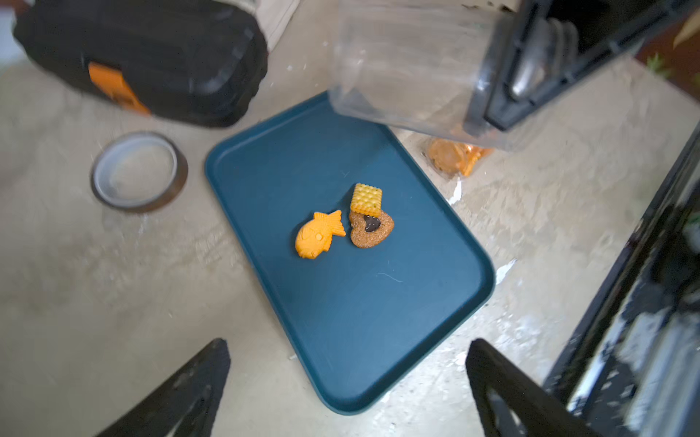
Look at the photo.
which way to nudge the arm for the brown heart at column 368, row 224, left or right
right
Is the yellow square cracker at column 365, row 197 on the left or right of the gripper as seen in the photo?
right
how far is the yellow square cracker at column 365, row 197 in front of gripper along the direction its pointing
A rough figure will do. Spell it out.
one hundred ninety millimetres
How much lateral travel brings the tool tip in line with the orange fish at column 320, row 234? A rough figure will do. Spell it out.
left twenty-nine millimetres
Along the line the hand is pointing, how far ahead of the fingertips does the brown heart at column 368, row 224 lie? A rough figure will do. Spell it out.
one hundred seventy-eight millimetres
